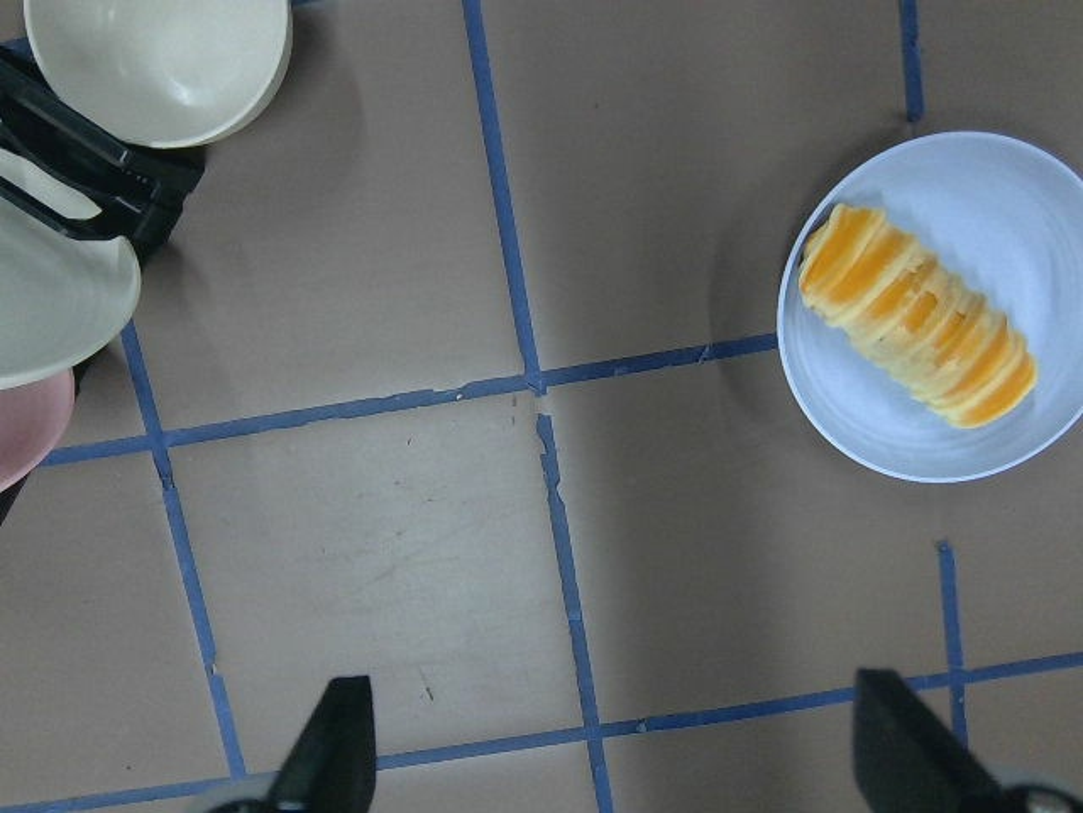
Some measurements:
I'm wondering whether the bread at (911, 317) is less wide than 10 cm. yes
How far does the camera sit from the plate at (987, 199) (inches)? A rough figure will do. roughly 18 in
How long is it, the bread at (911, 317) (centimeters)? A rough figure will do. roughly 15 cm
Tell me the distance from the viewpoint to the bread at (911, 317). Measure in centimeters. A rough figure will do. roughly 43 cm
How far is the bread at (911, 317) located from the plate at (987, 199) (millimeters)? roughly 98 mm
